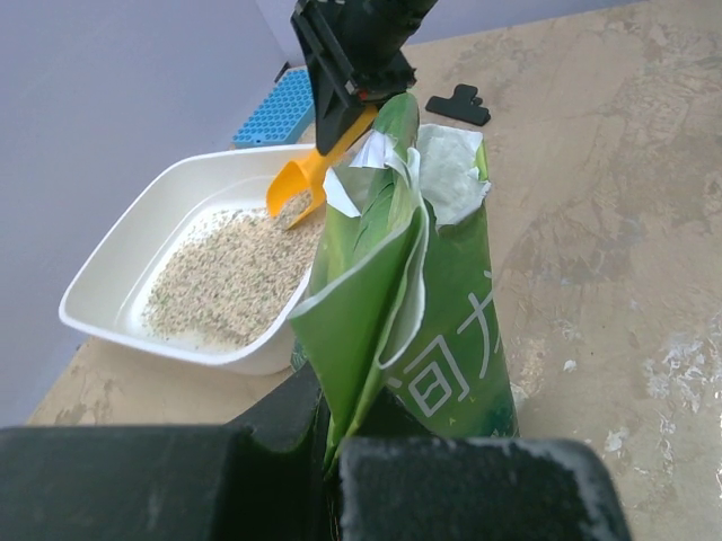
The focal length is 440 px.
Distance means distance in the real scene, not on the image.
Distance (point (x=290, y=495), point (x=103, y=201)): 71 cm
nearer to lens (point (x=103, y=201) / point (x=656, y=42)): Point (x=656, y=42)
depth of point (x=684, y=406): 29 cm
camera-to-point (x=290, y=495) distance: 5 cm
